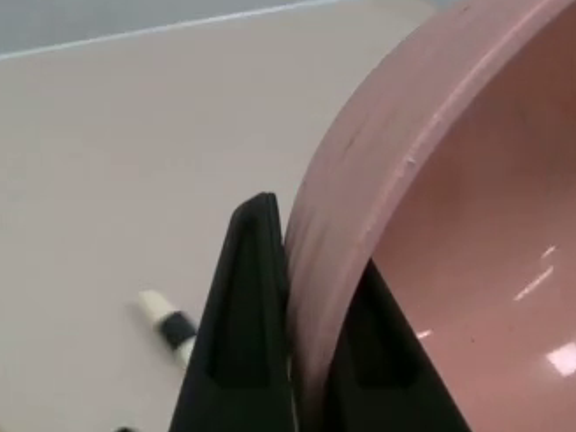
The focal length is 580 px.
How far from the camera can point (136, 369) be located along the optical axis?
37.3 cm

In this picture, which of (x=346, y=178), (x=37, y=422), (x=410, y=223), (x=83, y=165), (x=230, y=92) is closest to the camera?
(x=346, y=178)

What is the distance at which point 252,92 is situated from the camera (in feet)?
2.21

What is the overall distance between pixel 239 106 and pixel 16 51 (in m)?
0.26

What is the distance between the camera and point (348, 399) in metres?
0.08

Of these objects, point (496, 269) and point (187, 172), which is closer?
point (496, 269)

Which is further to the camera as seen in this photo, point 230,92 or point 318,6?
point 318,6

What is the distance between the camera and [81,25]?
672 millimetres

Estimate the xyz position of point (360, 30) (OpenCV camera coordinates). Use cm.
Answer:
(9.9, -25.8, 83.1)

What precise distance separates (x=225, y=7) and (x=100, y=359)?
1.812 ft

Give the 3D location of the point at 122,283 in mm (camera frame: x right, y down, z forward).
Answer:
(-127, 51, 427)

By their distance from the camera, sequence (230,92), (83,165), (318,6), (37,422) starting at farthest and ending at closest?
(318,6)
(230,92)
(83,165)
(37,422)

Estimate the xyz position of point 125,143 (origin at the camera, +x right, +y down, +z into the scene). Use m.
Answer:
(-0.161, -0.071, 0.563)

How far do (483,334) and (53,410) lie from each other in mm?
286

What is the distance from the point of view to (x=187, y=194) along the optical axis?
1.697 ft

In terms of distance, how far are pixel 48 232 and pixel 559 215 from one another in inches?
15.86

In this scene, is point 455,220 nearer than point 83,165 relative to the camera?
Yes

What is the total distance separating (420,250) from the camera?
0.15 meters

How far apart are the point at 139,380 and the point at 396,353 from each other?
1.037 feet

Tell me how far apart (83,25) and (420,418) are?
698 millimetres

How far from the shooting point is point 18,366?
0.36 m

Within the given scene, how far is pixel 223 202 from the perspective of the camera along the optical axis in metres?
0.51

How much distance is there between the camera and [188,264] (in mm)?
453
